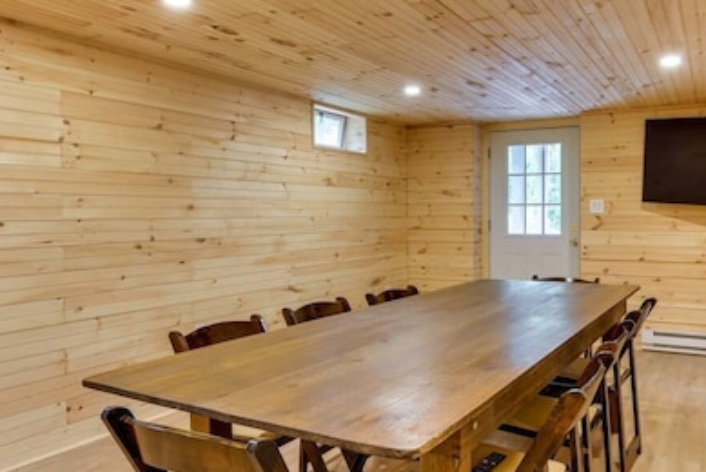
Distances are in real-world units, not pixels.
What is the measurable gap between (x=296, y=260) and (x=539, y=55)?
2452 mm

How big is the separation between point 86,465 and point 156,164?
1.71 metres

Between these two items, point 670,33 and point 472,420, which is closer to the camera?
point 472,420

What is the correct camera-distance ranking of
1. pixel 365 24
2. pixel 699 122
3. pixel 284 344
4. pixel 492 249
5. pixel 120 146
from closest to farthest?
pixel 284 344
pixel 365 24
pixel 120 146
pixel 699 122
pixel 492 249

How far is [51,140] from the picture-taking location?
10.6ft

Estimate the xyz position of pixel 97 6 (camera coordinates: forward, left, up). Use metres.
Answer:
(2.79, 1.14, 1.04)

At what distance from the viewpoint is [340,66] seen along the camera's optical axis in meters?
3.80

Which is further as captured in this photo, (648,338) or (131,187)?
(648,338)

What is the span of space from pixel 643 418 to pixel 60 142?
3689 mm

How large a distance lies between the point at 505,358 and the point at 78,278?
2510 millimetres

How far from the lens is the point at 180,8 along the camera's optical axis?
9.15 feet

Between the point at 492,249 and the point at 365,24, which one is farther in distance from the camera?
the point at 492,249

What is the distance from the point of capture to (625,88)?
4327 mm

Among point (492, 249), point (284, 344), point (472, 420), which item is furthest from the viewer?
point (492, 249)

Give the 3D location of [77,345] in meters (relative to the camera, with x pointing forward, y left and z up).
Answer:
(3.36, 1.46, -0.59)

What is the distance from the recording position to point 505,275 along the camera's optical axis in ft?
19.9

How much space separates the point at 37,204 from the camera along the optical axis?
320 centimetres

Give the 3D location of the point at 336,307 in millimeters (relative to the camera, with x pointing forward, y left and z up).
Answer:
(3000, 72, -359)

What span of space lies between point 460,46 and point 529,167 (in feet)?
9.76

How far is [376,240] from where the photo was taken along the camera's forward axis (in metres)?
5.86

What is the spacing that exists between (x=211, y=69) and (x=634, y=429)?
10.9 ft

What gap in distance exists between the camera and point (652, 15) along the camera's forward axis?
2.72 metres

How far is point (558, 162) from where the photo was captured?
5.76 m
